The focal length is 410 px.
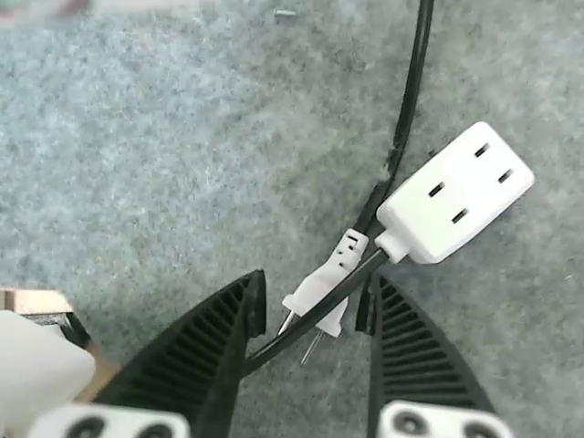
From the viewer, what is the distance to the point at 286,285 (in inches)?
6.36

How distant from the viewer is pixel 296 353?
0.159 metres

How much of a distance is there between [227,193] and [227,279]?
0.113 feet

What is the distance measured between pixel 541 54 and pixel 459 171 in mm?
70

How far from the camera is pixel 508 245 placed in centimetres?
15.9

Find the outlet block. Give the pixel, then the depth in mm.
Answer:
[453, 193], 141 mm

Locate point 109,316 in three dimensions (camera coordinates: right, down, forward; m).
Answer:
(-0.076, 0.038, 0.164)

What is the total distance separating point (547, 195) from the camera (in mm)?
160

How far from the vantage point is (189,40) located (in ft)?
0.574

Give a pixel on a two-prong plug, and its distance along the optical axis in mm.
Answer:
(316, 286), 155 mm

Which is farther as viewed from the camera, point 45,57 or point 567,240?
point 45,57

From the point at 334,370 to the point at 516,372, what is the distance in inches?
2.65

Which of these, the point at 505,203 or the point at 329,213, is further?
the point at 329,213

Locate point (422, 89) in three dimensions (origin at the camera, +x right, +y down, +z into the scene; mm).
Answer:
(49, -53, 167)

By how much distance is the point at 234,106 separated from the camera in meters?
0.171

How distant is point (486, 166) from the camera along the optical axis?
142mm

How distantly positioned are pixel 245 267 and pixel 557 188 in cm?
12.5

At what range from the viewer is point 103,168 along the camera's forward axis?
17.1 centimetres
